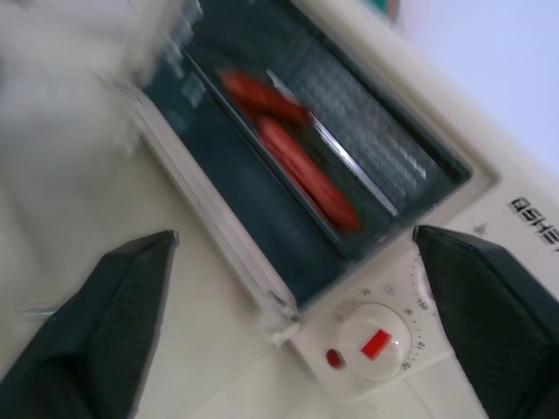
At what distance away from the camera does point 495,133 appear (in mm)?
155

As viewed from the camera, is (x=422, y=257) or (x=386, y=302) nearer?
(x=422, y=257)

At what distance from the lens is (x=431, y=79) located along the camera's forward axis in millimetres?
166

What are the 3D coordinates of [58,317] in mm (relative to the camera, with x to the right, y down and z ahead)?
(-38, 19, 59)

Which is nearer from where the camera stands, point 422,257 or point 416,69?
point 422,257

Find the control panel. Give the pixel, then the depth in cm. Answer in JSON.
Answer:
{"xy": [376, 335], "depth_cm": 18.8}

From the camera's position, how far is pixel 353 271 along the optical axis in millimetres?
206

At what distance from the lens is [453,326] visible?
3.26 inches

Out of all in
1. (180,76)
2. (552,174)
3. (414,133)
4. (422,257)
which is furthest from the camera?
(180,76)

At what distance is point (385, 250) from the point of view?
192 millimetres

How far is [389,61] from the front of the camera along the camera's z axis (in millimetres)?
175

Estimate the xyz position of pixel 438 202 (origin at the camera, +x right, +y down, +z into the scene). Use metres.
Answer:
(0.092, -0.004, 0.193)

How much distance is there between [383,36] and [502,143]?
79 millimetres

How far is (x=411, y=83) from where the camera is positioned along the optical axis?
17.1 centimetres

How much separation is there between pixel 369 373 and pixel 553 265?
109 mm

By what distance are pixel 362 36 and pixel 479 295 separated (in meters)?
0.155

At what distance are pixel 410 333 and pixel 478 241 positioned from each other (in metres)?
0.131

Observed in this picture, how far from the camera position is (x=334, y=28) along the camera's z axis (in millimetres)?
192
